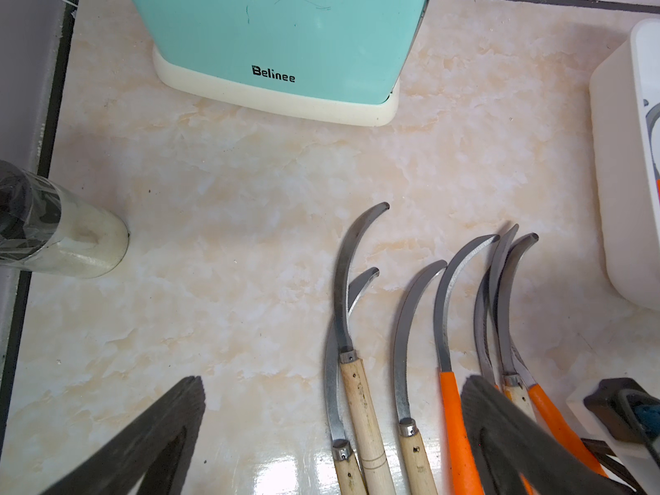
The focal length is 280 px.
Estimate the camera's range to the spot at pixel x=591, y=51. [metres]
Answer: 0.420 metres
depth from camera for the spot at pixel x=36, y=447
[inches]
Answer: 9.4 inches
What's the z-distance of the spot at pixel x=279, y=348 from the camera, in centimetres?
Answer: 27.8 centimetres
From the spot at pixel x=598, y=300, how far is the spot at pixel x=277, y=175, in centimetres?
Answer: 40.6 centimetres
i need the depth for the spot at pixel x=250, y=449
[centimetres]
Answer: 25.9 centimetres
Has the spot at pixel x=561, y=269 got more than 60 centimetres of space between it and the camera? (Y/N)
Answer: N
